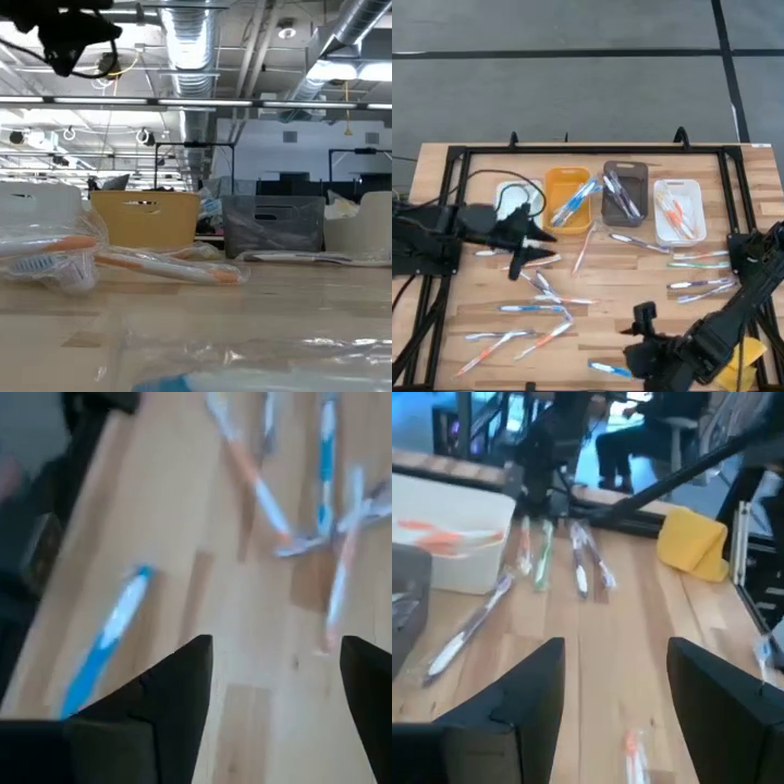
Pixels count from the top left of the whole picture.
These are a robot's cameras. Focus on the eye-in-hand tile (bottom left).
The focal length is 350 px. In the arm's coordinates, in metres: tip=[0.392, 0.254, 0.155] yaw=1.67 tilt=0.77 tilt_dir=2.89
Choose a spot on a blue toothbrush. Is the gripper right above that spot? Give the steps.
Blue toothbrush: pixel (108, 637)
Going straight down, the gripper lands at: (187, 689)
Gap right in the picture ≈ -0.058 m
Gap up in the picture ≈ 0.032 m
Picture right, in the arm's axes = (cos(yaw), sin(yaw)) = (cos(1.67), sin(1.67)) = (-0.099, 0.995)
Picture up, in the arm's axes = (-sin(yaw), cos(yaw)) = (-0.995, -0.099)
Move = gap right · picture right + gap up · picture up = -0.058 · (-0.099, 0.995) + 0.032 · (-0.995, -0.099) = (-0.026, -0.061) m
Goal = tip + move = (0.392, 0.254) + (-0.026, -0.061) = (0.366, 0.193) m
Distance to move = √((-0.026)² + (-0.061)²) = 0.066 m
Lined up (within 0.02 m)? 0.066 ≥ 0.02, so no
